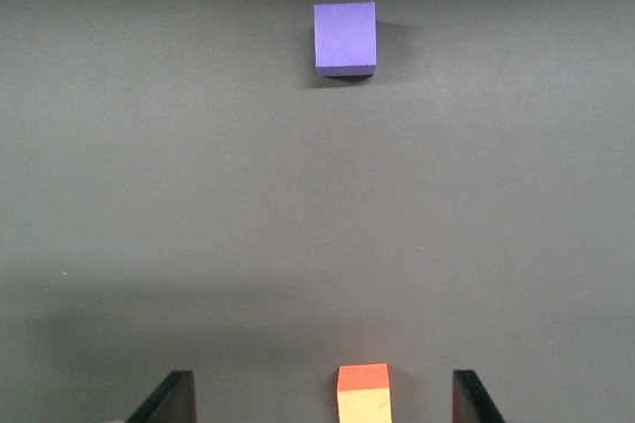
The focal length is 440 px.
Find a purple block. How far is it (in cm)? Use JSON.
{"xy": [344, 25], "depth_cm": 43.8}
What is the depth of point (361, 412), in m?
0.51
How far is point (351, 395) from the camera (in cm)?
50.6
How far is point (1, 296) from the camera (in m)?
0.56
